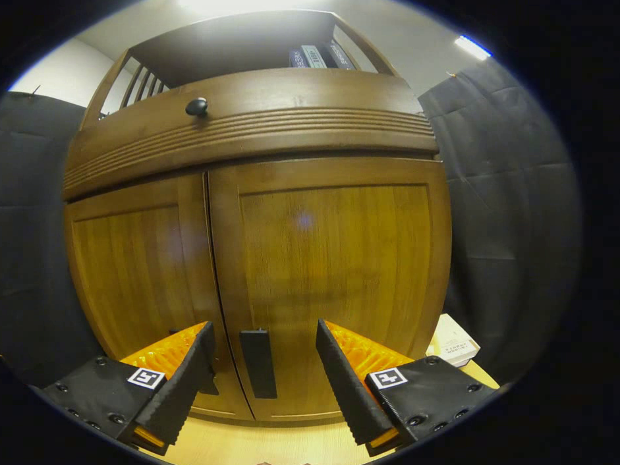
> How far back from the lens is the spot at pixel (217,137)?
183 millimetres
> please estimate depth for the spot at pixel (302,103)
192 millimetres
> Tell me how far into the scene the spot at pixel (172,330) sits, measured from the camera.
191 millimetres
